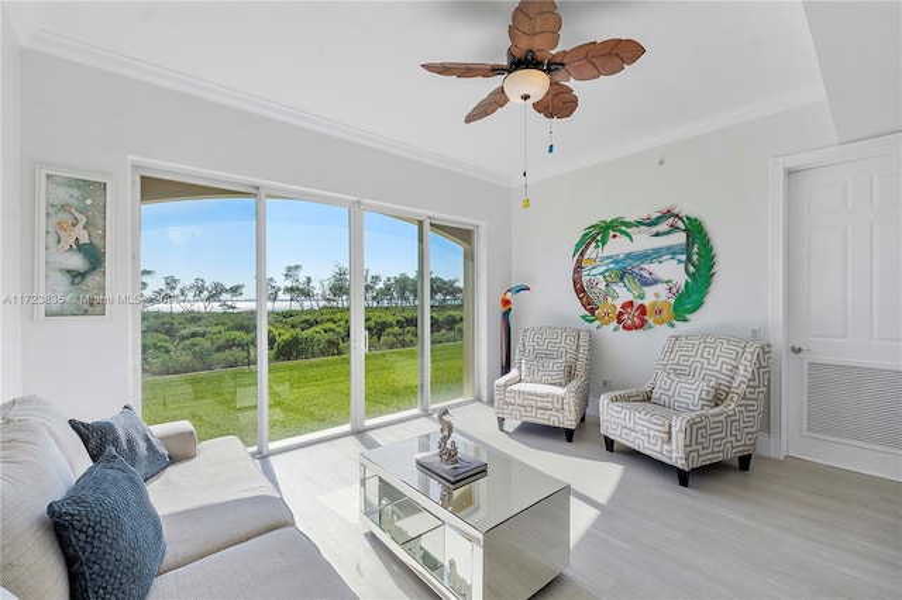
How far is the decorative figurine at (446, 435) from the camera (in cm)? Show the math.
Opposite edges: (446, 408), (448, 464)
Real size ≈ 29.1 cm
Apparent size = √((448 - 446)² + (464 - 408)²) = 56 px
Focal length ≈ 400 px
Distance from the camera = focal length · real size / apparent size = 400 · 29.1 / 56 = 207.9 cm
